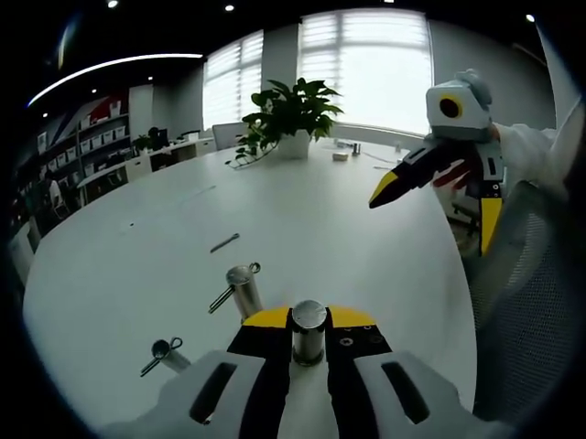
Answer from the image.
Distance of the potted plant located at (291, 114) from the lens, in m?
0.666m
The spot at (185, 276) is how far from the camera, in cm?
19.7cm
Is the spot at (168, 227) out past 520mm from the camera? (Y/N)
N
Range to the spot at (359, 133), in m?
2.059m
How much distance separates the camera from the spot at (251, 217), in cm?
33.2cm
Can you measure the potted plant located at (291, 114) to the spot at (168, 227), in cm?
60.2cm
